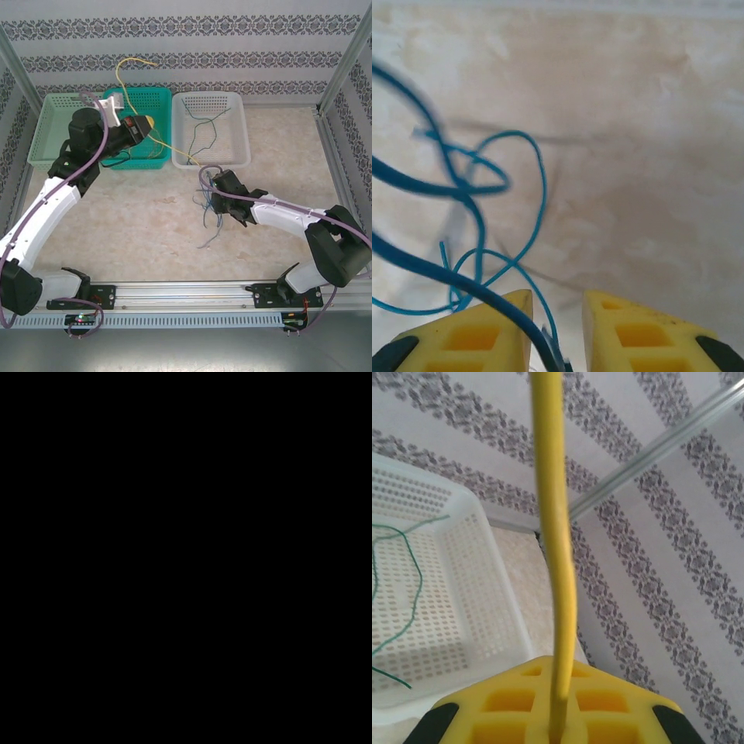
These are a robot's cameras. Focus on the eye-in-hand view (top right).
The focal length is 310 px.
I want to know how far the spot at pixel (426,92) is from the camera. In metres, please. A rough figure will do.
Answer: around 0.15m
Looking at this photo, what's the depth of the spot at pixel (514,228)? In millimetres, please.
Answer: around 139mm
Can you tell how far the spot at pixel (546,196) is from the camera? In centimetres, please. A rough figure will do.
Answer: around 14cm
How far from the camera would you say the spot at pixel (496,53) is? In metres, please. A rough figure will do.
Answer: around 0.15m
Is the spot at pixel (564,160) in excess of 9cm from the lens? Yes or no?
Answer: yes
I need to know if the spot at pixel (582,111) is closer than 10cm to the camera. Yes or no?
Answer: no
